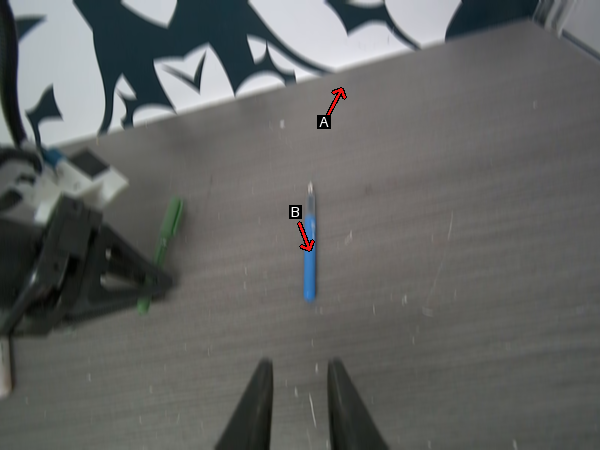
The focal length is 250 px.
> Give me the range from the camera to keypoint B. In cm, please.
Looks like 24.1 cm.
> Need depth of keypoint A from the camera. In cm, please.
39.9 cm or so.
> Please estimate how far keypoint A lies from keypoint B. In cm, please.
Around 27.9 cm, point to point.
